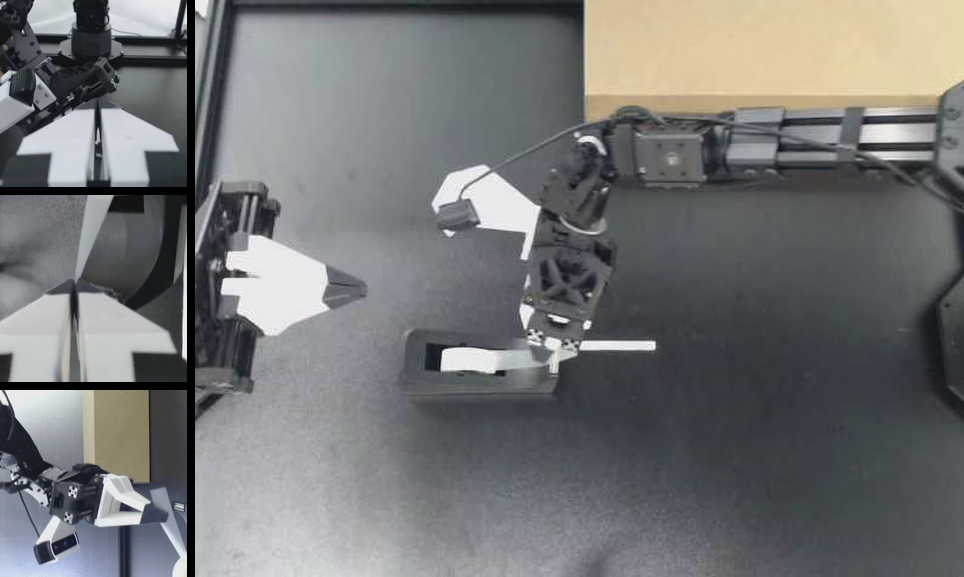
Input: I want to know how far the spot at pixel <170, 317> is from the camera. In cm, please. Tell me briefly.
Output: Roughly 23.0 centimetres from the viewpoint.
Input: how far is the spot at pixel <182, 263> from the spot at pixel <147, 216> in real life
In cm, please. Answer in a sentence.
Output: My estimate is 5.2 centimetres.
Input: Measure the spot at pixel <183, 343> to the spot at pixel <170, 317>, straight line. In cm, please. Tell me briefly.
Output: About 2.1 centimetres.
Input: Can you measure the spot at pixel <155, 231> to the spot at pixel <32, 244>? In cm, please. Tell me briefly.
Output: About 15.3 centimetres apart.
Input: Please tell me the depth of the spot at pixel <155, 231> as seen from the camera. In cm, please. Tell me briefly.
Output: 17.6 centimetres from the camera.
